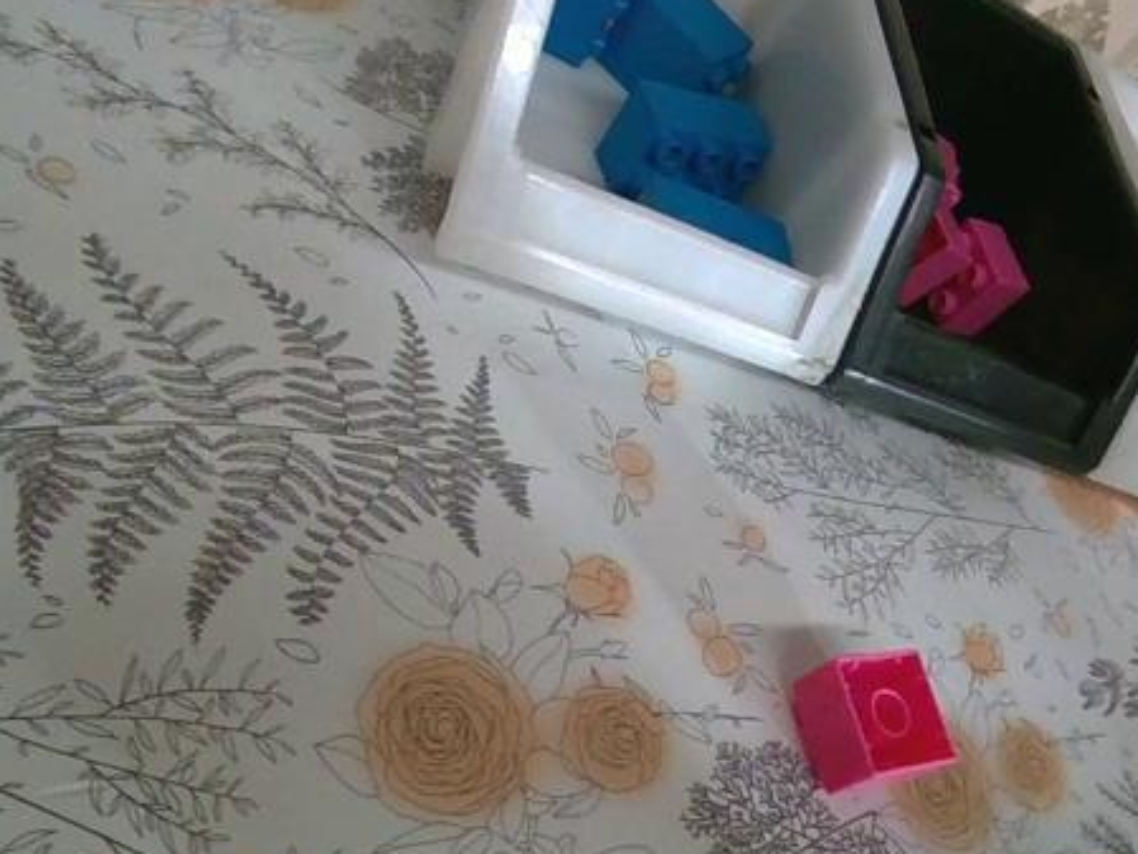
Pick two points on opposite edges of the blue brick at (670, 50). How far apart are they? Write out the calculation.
Actual size: about 4.0 cm
Opposite edges: (635, 87), (715, 6)
Size in pixels = sqrt((715 - 635)^2 + (87 - 6)^2) = 114 px
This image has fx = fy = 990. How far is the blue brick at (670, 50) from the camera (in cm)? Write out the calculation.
Distance from the camera = focal length * actual size / size in pixels = 990 * 4.0 / 114 = 34.7 cm
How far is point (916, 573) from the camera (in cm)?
32.1
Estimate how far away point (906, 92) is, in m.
0.293
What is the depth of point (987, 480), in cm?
36.7
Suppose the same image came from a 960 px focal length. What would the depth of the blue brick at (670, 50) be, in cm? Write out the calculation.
Distance from the camera = focal length * actual size / size in pixels = 960 * 4.0 / 114 = 33.7 cm
